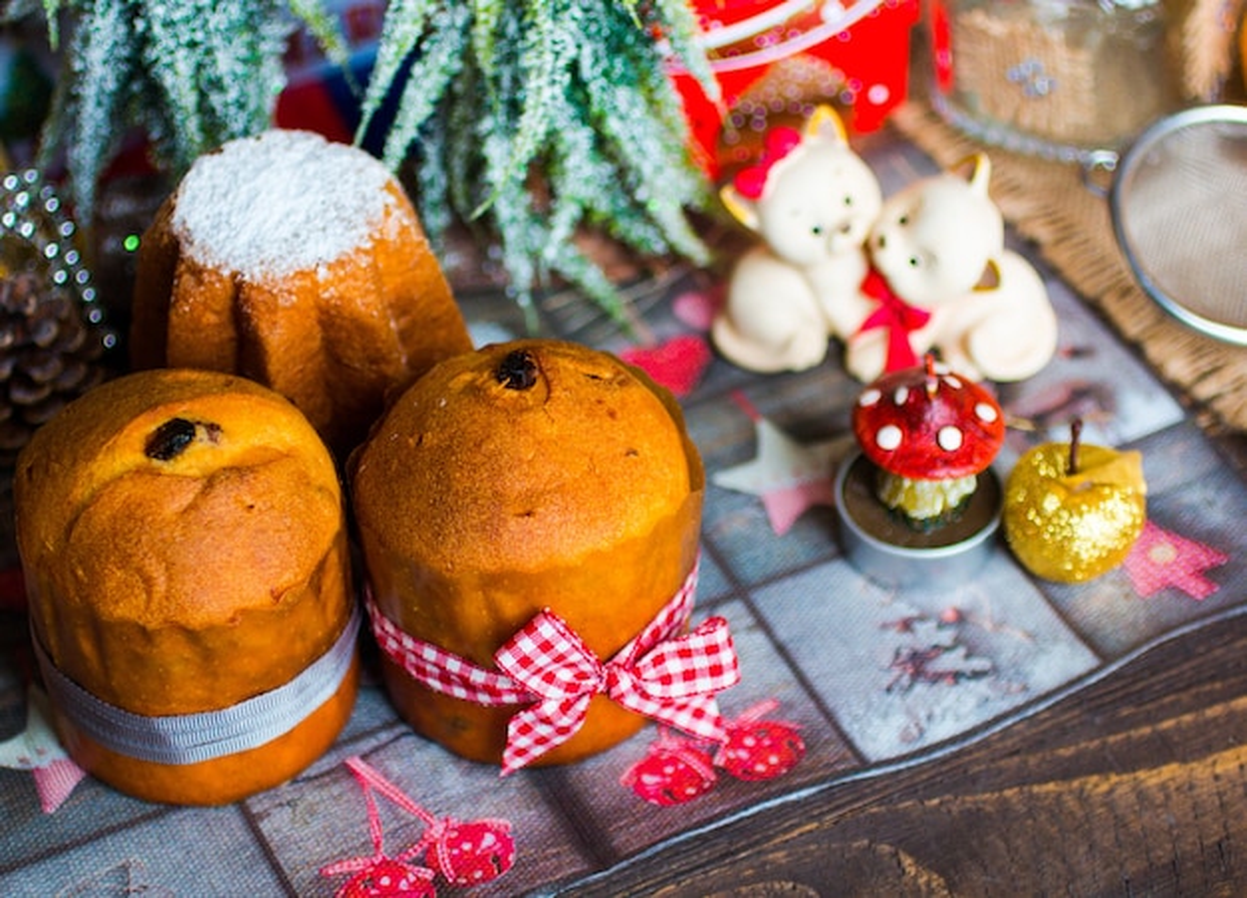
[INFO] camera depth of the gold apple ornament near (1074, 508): 0.527 m
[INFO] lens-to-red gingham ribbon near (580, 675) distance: 0.484 m
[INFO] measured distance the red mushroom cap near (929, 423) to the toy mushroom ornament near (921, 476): 0.012 m
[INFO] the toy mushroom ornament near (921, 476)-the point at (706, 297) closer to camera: The toy mushroom ornament near (921, 476)
